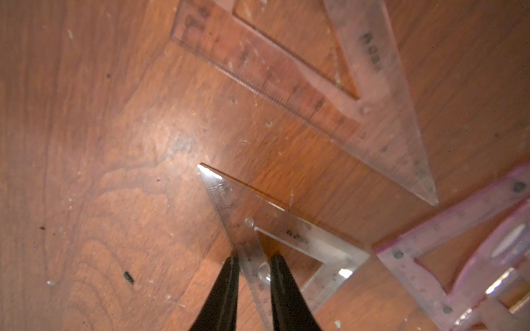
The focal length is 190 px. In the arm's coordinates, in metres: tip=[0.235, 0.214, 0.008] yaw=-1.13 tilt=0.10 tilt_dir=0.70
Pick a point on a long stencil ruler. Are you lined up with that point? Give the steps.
Long stencil ruler: at (470, 306)
Spot straight below the gripper: (259, 266)
Gap right in the picture ≈ 0.114 m
Gap up in the picture ≈ -0.021 m
Picture right, in the arm's axes = (cos(yaw), sin(yaw)) = (cos(-1.13), sin(-1.13)) = (0.427, -0.904)
Picture up, in the arm's axes = (-sin(yaw), cos(yaw)) = (0.904, 0.427)
Move = gap right × picture right + gap up × picture up = 0.114 × (0.427, -0.904) + (-0.021) × (0.904, 0.427) = (0.030, -0.112) m
New position = tip + move = (0.235, 0.214) + (0.030, -0.112) = (0.265, 0.102) m
Distance to move = √(0.030² + (-0.112)²) = 0.116 m
Lined up (within 0.02 m)? 0.116 ≥ 0.02, so no
